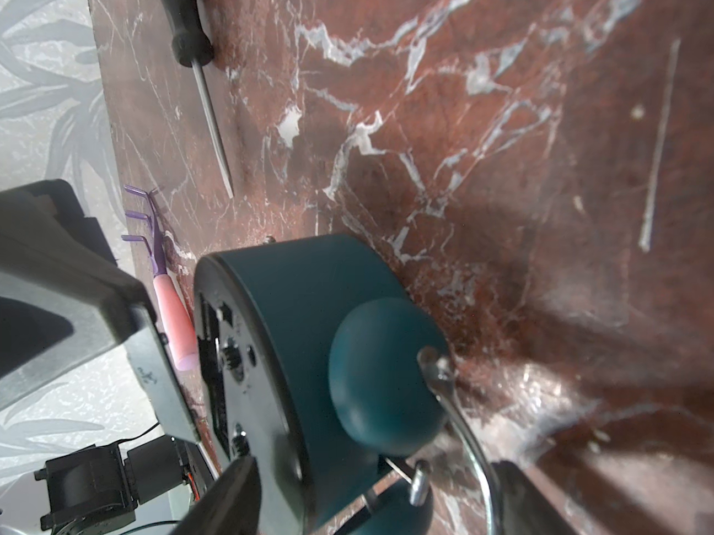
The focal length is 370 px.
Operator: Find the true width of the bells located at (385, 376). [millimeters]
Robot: ~23 mm.
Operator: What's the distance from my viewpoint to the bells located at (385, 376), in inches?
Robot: ~3.3 in.
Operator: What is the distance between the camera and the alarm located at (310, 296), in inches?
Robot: ~4.1 in.
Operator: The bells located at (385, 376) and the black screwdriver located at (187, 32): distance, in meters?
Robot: ~0.212 m.
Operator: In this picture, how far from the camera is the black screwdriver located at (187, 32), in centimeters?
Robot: ~20.3 cm.
